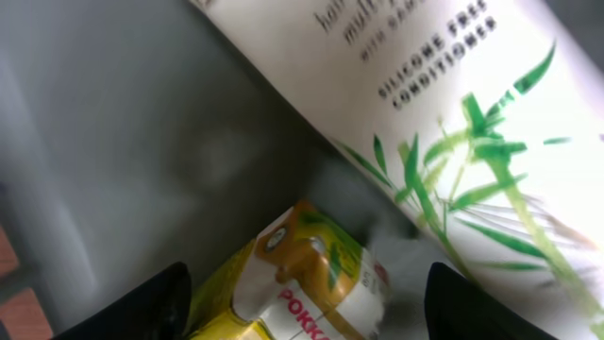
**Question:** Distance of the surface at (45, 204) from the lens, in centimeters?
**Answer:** 12.5 centimeters.

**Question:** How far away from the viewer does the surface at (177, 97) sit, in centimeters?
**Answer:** 10.8 centimeters.

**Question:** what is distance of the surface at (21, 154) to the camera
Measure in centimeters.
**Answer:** 11.8 centimeters.

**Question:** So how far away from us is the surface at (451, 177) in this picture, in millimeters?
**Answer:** 68 millimeters.

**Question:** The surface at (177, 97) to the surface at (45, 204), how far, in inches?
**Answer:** 3.0 inches.

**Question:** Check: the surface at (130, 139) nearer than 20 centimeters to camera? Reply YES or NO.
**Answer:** YES.

